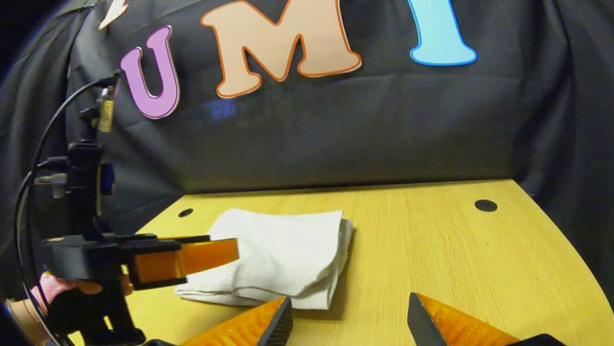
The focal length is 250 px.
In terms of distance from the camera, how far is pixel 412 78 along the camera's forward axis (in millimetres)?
492

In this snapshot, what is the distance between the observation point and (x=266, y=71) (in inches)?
22.10

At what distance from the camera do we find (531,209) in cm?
38.2

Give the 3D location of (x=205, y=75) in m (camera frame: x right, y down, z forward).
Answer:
(-0.285, -0.305, 0.589)

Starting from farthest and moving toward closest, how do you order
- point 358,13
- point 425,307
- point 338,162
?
point 338,162
point 358,13
point 425,307

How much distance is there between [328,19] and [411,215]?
547 millimetres

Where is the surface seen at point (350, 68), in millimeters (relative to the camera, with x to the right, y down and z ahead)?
(91, -277, 524)

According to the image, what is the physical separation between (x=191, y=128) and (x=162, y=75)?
8.53 inches

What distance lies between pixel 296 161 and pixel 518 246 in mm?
584

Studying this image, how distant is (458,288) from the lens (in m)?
0.279

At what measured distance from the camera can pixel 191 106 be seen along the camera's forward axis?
2.126 feet

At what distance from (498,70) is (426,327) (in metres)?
0.611

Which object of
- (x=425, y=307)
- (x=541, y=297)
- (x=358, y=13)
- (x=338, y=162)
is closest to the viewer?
(x=425, y=307)

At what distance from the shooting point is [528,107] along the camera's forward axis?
1.336 ft

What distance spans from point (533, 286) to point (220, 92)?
829 millimetres

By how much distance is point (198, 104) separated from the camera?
25.26 inches

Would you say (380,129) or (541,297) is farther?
(380,129)

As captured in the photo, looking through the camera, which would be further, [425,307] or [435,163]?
[435,163]

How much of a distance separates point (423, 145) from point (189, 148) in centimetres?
68.6

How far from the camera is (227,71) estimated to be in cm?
57.5

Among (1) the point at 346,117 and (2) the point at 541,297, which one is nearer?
(2) the point at 541,297

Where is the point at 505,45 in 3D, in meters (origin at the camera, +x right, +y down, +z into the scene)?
(0.434, -0.362, 0.359)

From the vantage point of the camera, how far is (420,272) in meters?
0.336
